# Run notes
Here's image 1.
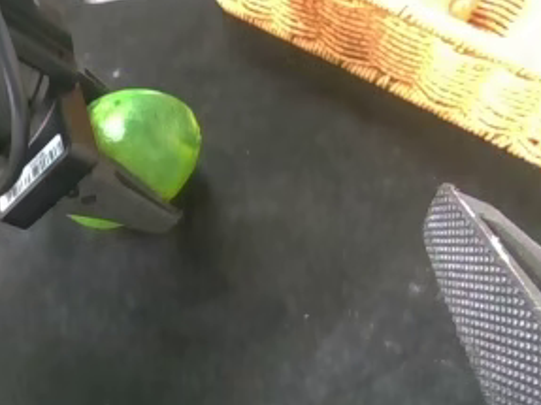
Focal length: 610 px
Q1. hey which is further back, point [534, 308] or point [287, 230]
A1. Point [287, 230].

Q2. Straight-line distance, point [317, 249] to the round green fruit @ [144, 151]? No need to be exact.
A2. 10 cm.

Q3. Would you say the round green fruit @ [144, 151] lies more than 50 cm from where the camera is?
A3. No.

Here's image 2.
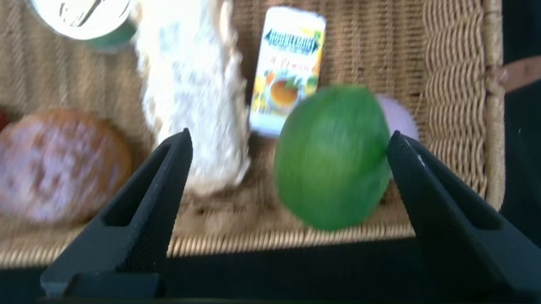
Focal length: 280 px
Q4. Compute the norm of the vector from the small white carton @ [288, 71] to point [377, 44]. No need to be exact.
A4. 11 cm.

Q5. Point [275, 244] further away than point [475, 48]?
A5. No.

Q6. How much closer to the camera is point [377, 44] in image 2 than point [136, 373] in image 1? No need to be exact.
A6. 6 cm.

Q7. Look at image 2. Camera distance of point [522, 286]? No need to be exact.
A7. 6 cm.

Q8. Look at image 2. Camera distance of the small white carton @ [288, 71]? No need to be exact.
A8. 17 cm.

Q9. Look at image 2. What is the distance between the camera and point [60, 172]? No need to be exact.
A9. 15 cm.

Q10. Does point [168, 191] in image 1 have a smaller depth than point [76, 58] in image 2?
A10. No.

